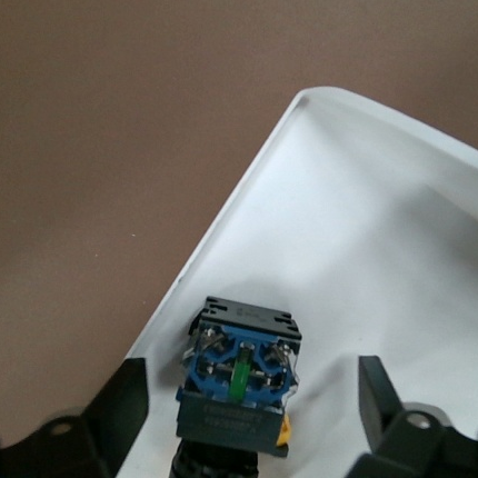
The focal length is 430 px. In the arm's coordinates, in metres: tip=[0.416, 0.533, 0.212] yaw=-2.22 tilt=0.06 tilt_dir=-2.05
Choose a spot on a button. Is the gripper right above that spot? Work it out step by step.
Button: at (238, 372)
Going straight down, the gripper lands at: (252, 369)
Gap right in the image ≈ -0.003 m
Gap up in the image ≈ 0.016 m
Image right, in the arm's axes = (cos(yaw), sin(yaw)) = (cos(-2.22), sin(-2.22)) = (-0.605, -0.797)
Image up, in the arm's axes = (-sin(yaw), cos(yaw)) = (0.797, -0.605)
Move = gap right × image right + gap up × image up = -0.003 × (-0.605, -0.797) + 0.016 × (0.797, -0.605) = (0.015, -0.007) m
Goal = tip + move = (0.416, 0.533) + (0.015, -0.007) = (0.431, 0.526) m
Distance to move = √(0.015² + (-0.007)²) = 0.017 m
Lined up (within 0.02 m)? 0.017 < 0.02, so yes
